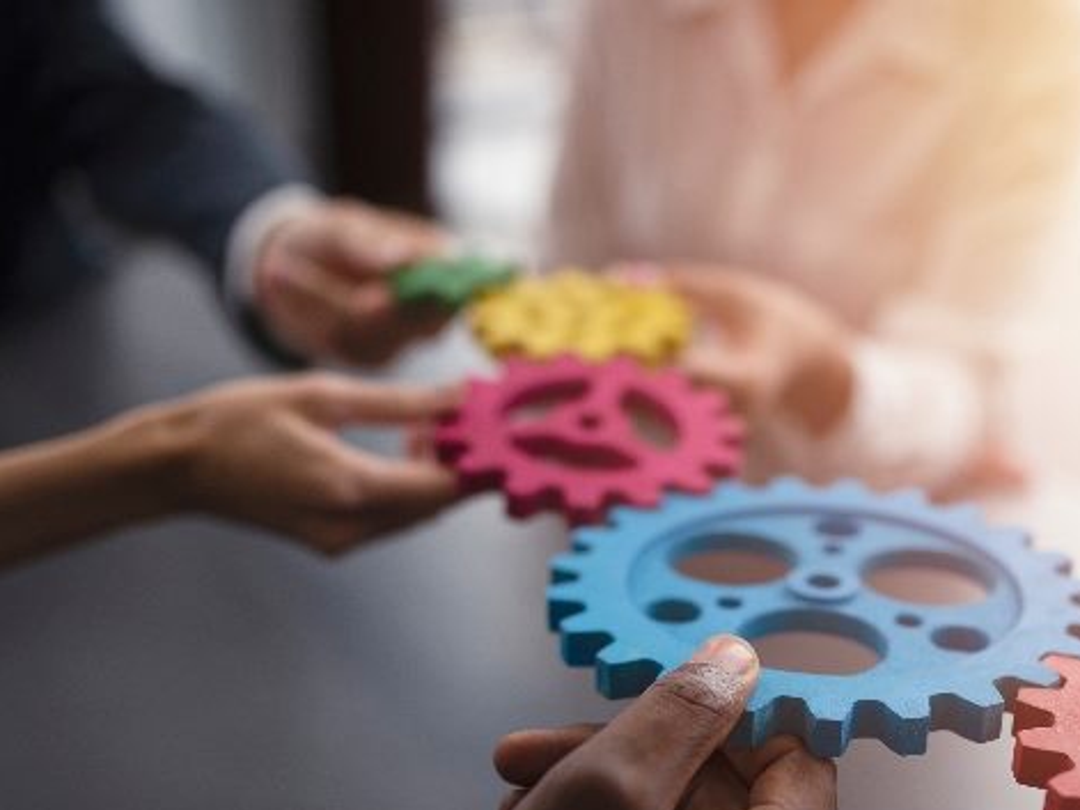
<question>depth of the surface at (147, 258)
Roughly is fine. Answer in a sentence.</question>
<answer>Along the camera's viewing axis, the surface at (147, 258) is 1183 mm out.</answer>
<question>How far is the green plastic piece at (448, 281) located from the pink gear at (588, 437)? Roughly is fine. Answer in a sentence.</question>
<answer>The green plastic piece at (448, 281) and the pink gear at (588, 437) are 170 mm apart.</answer>
<question>Ranking the green plastic piece at (448, 281) and the pink gear at (588, 437) by distance from the camera, which comes out farther? Answer in a sentence.</question>
<answer>In this photo, of the green plastic piece at (448, 281) and the pink gear at (588, 437), the more distant one is the green plastic piece.</answer>
<question>In this picture, how far from the camera is the blue gear at (824, 595)? Roughly is fine. Answer in a sentence.</question>
<answer>The blue gear at (824, 595) appears at a camera distance of 661 mm.</answer>
<question>Please tell me the depth of the yellow gear at (581, 320) as seen from the camera. Roughly is fine. Answer in a sentence.</question>
<answer>Seen from the camera, the yellow gear at (581, 320) lies at a depth of 860 mm.</answer>
<question>Give the depth of the surface at (372, 744) relative to the camera. Roughly is fine. Answer in a sentence.</question>
<answer>The scene depth at the surface at (372, 744) is 747 mm.</answer>
<question>Which is closer to the camera if you compare the surface at (81, 359) and the surface at (301, 696)? Answer in a sentence.</question>
<answer>Of the two, the surface at (81, 359) and the surface at (301, 696), the one nearest the camera is the surface at (301, 696).</answer>
